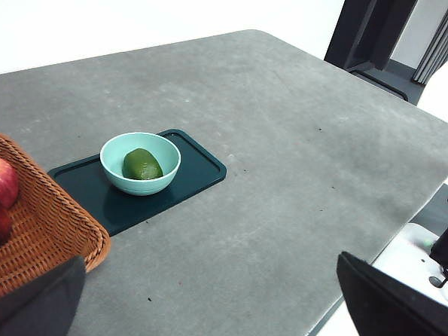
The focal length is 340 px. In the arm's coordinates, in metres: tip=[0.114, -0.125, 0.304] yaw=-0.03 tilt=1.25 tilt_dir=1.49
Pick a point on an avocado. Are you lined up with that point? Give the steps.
Avocado: pixel (143, 165)
Spot straight below the gripper: below the picture
Error right in the picture ≈ -0.080 m
Error up in the picture ≈ 0.353 m
Picture right, in the arm's axes = (cos(yaw), sin(yaw)) = (cos(-0.03), sin(-0.03)) = (1.000, -0.030)
Picture up, in the arm's axes = (-sin(yaw), cos(yaw)) = (0.030, 1.000)
Move = error right * picture right + error up * picture up = -0.080 * (1.000, -0.030) + 0.353 * (0.030, 1.000) = (-0.069, 0.355) m
Goal = tip + move = (0.114, -0.125) + (-0.069, 0.355) = (0.045, 0.230) m
Length of the move = sqrt((-0.069)^2 + 0.355^2) = 0.362 m
Lined up (within 0.02 m)? 0.362 >= 0.02, so no
